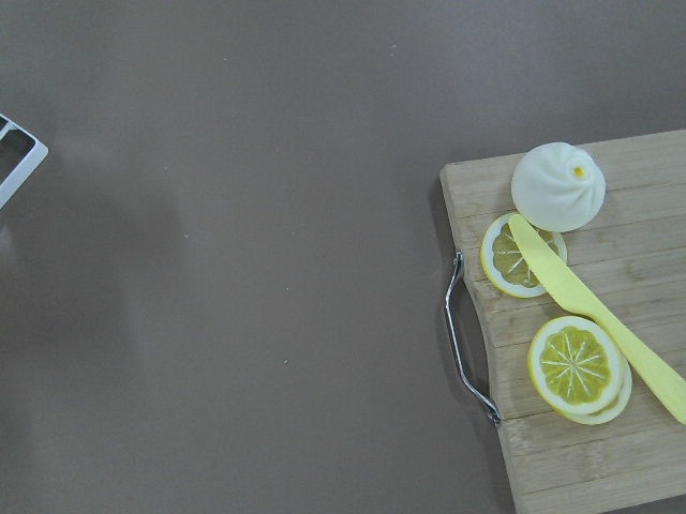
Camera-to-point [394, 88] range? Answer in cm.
The distance from the camera to point [394, 88] is 37.5cm.

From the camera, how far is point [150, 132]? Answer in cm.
Point [150, 132] lies at roughly 35.8cm from the camera.

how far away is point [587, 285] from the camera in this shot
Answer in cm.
Point [587, 285] appears at a camera distance of 33.4cm.

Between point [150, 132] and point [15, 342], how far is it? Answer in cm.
A string stretched from point [15, 342] to point [150, 132] would measure 16.7cm.

